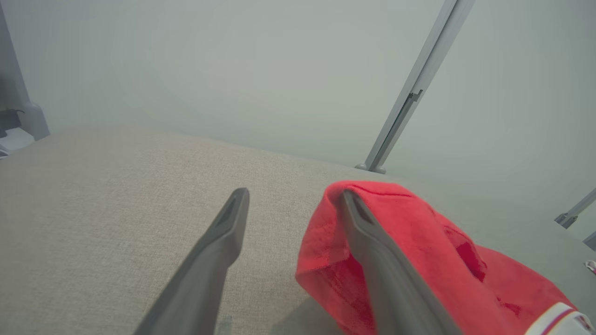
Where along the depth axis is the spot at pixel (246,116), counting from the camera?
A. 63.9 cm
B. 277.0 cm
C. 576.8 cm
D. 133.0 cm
A
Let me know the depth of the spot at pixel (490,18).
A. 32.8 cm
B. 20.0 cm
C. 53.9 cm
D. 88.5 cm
C
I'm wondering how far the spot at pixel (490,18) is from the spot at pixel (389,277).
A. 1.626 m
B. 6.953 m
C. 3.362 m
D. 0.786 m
D
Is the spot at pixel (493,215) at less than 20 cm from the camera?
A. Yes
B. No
B
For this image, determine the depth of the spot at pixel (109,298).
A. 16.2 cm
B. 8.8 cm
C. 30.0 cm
A
